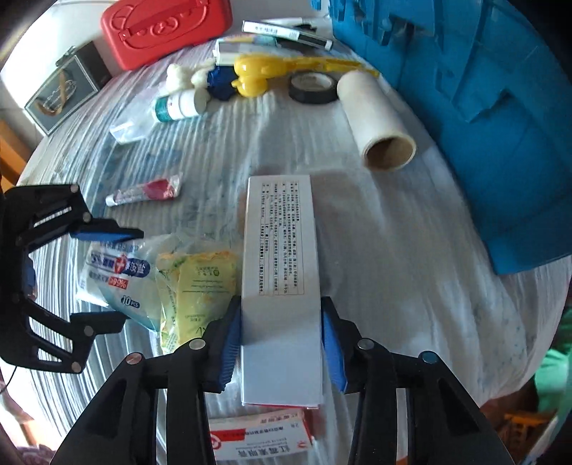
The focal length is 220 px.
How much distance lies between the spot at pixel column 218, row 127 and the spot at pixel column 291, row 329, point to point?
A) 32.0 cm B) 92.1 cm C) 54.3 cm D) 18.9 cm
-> D)
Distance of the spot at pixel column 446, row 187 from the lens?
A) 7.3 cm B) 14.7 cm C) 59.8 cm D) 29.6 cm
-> B)
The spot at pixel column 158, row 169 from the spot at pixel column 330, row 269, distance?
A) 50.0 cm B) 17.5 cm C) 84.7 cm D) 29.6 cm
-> B)
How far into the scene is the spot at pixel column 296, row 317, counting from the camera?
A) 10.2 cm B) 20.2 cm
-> A)
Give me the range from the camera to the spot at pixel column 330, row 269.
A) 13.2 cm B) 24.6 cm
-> A)
